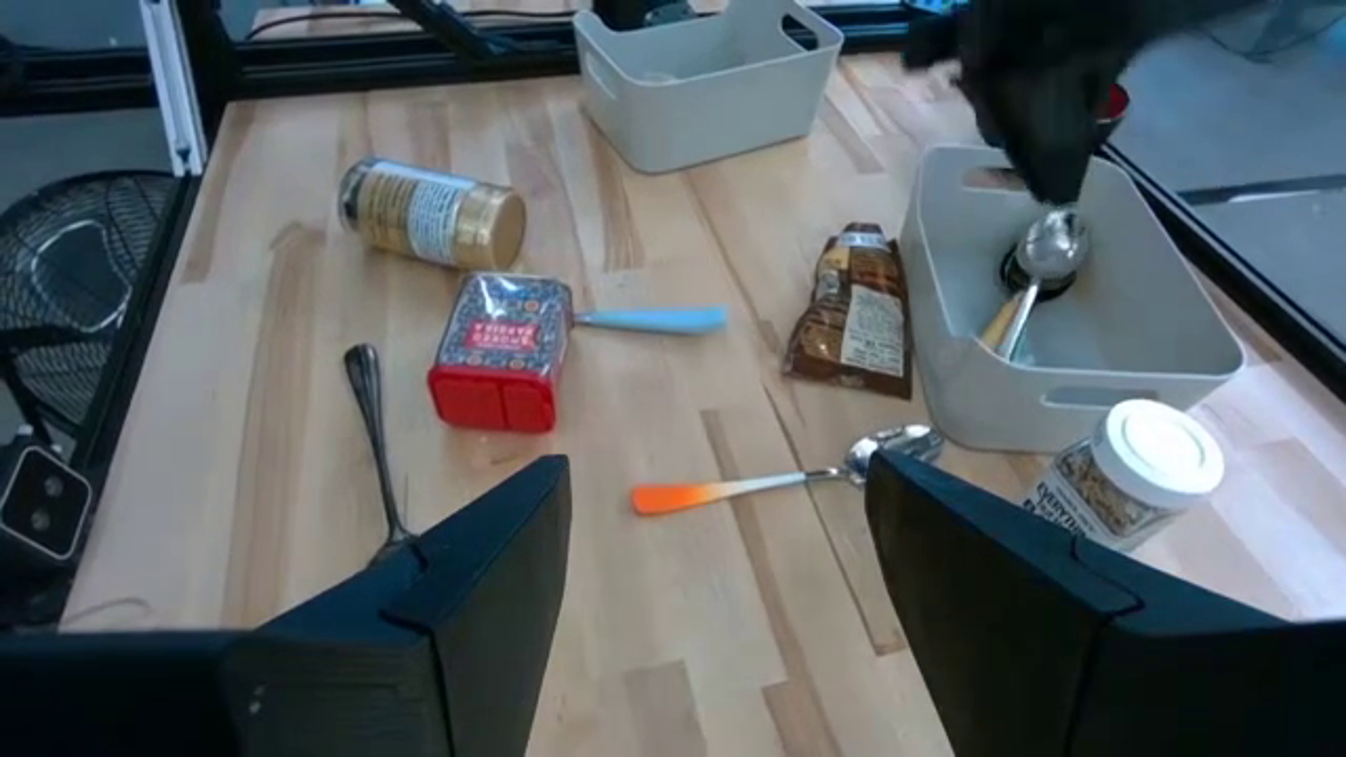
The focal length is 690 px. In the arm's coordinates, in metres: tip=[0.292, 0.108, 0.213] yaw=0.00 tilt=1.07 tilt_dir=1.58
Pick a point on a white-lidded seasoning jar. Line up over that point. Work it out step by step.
White-lidded seasoning jar: pixel (1113, 474)
Going straight down, the gripper lands: below the picture
Error right in the picture ~ 0.164 m
Error up in the picture ~ 0.090 m
Picture right, in the arm's axes = (cos(yaw), sin(yaw)) = (cos(0.00), sin(0.00)) = (1.000, 0.000)
Picture up, in the arm's axes = (-sin(yaw), cos(yaw)) = (0.000, 1.000)
Move = error right * picture right + error up * picture up = 0.164 * (1.000, 0.000) + 0.090 * (0.000, 1.000) = (0.164, 0.090) m
Target = tip + move = (0.292, 0.108) + (0.164, 0.090) = (0.456, 0.198) m
Distance to move = sqrt(0.164**2 + 0.090**2) = 0.187 m
Lined up before moving (within 0.02 m)? 0.187 >= 0.02, so no
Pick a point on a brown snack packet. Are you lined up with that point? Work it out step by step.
Brown snack packet: pixel (857, 312)
Going straight down, the gripper lands: below the picture
Error right in the picture ~ 0.106 m
Error up in the picture ~ 0.263 m
Picture right, in the arm's axes = (cos(yaw), sin(yaw)) = (cos(0.00), sin(0.00)) = (1.000, 0.000)
Picture up, in the arm's axes = (-sin(yaw), cos(yaw)) = (0.000, 1.000)
Move = error right * picture right + error up * picture up = 0.106 * (1.000, 0.000) + 0.263 * (0.000, 1.000) = (0.106, 0.263) m
Target = tip + move = (0.292, 0.108) + (0.106, 0.263) = (0.398, 0.371) m
Distance to move = sqrt(0.106**2 + 0.263**2) = 0.284 m
Lined up (within 0.02 m)? 0.284 >= 0.02, so no
